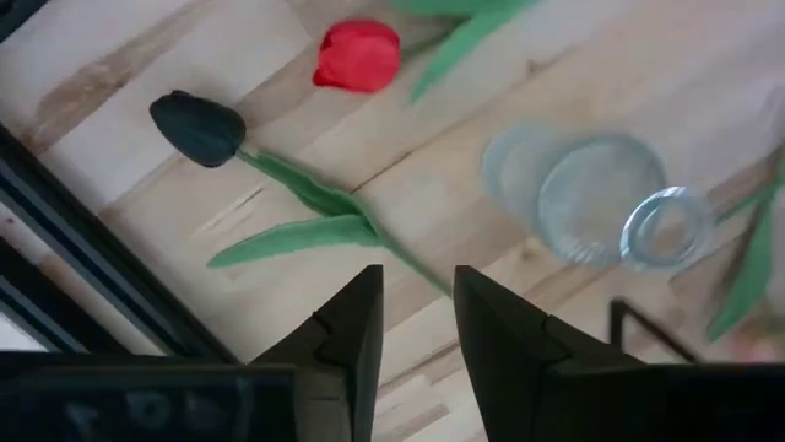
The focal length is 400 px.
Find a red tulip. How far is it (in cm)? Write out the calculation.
Pixel: (361, 44)
Opposite edges: (320, 48), (400, 62)
Apparent size = √((400 - 320)² + (62 - 48)²) = 81 px
True size ≈ 4.3 cm
Distance from the camera = focal length × true size / apparent size = 400 × 4.3 / 81 = 21.2 cm
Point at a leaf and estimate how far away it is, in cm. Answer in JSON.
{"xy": [345, 228], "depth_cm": 24.3}
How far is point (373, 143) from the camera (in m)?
0.250
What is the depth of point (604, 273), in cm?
27.9
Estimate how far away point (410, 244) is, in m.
0.269
